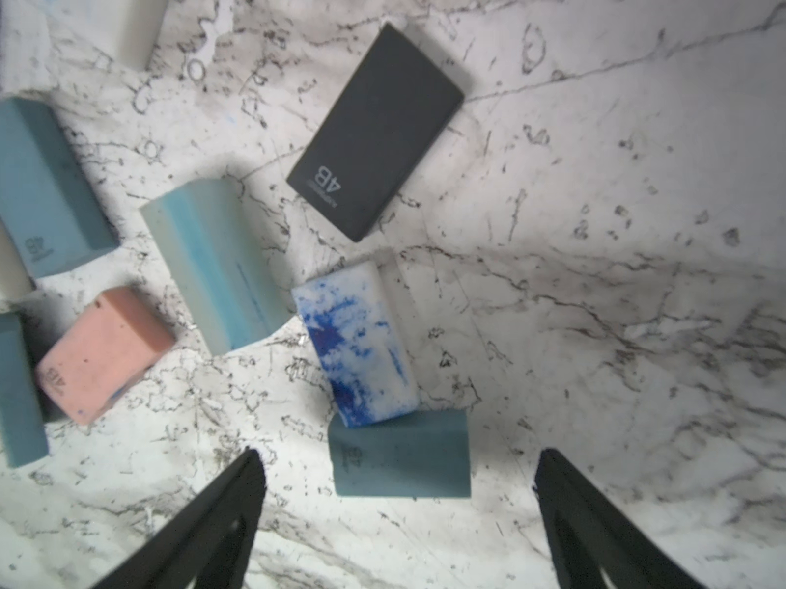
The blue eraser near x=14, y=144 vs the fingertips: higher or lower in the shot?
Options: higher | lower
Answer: higher
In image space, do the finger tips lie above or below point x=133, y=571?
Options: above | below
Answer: above
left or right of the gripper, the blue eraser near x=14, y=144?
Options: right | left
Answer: left
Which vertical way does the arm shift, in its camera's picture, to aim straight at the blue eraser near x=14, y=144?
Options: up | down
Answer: up
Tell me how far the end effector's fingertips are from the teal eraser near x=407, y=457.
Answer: 0.9 cm
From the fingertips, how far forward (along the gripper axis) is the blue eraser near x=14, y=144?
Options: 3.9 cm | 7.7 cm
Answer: 3.9 cm
